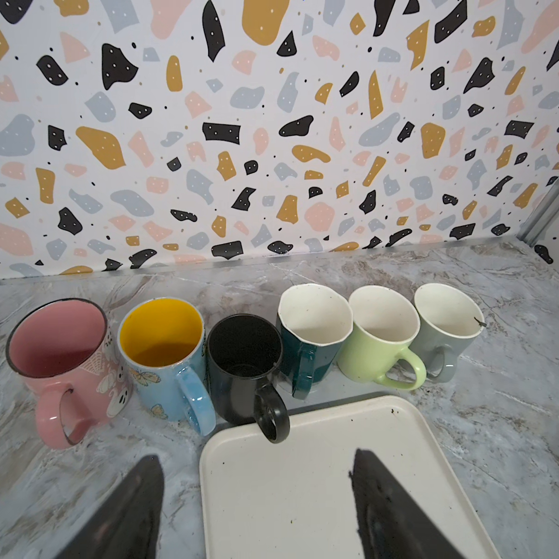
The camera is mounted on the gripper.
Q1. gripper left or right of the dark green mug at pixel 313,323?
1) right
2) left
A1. 2)

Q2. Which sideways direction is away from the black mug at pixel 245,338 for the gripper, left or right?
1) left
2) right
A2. 2)

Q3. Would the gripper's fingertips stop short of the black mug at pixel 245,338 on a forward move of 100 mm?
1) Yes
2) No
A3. 1)

